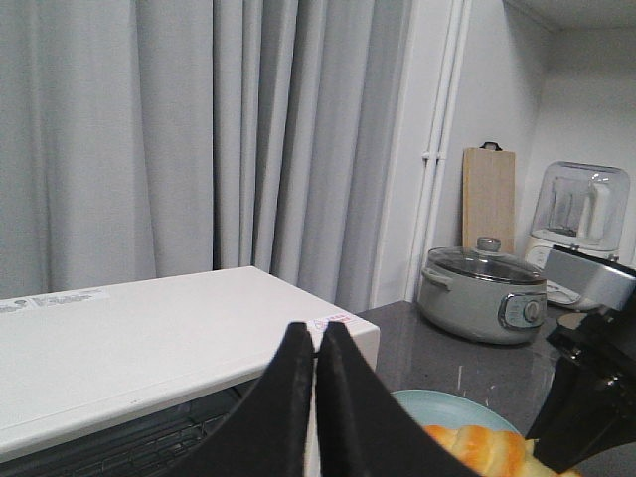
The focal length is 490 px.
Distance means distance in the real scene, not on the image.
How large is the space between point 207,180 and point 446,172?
1.979 feet

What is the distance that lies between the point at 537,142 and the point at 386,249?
63.3 centimetres

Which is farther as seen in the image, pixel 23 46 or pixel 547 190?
pixel 547 190

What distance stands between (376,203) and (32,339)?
24.78 inches

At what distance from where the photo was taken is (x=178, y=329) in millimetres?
408

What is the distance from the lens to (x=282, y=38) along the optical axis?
65.8 centimetres

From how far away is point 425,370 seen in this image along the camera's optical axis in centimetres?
76.7

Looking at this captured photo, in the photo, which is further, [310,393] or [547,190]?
[547,190]

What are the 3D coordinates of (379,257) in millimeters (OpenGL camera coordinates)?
(116, -76, -941)

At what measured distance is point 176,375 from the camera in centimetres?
33.6

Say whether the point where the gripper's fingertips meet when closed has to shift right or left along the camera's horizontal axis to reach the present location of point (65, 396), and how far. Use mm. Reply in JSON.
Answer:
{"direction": "left", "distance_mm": 152}

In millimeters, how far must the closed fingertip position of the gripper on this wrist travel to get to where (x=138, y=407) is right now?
230

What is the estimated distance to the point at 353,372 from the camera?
0.087 metres

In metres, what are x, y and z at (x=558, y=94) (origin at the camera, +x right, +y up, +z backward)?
(0.617, 0.317, -1.268)

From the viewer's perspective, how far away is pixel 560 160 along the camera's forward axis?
1.271 m

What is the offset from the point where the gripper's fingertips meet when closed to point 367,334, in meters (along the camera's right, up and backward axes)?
(0.043, -0.068, -0.312)

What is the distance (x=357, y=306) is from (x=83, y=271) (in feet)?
1.715

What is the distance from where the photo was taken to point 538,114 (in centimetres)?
130.9

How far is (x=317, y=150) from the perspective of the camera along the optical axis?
0.787m

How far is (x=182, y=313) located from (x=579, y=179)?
3.493 feet

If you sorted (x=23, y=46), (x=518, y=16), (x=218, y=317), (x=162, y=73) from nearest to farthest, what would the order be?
(x=218, y=317) → (x=23, y=46) → (x=162, y=73) → (x=518, y=16)

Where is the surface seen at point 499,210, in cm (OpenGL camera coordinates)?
(44.8, 2.1, -122.0)

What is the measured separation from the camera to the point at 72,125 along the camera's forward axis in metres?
0.514

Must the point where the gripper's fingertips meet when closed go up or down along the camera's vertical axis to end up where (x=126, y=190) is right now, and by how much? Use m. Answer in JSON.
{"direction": "up", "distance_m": 0.064}

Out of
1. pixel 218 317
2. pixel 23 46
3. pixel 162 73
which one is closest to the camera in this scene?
pixel 218 317

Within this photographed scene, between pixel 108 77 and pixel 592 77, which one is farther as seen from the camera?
pixel 592 77
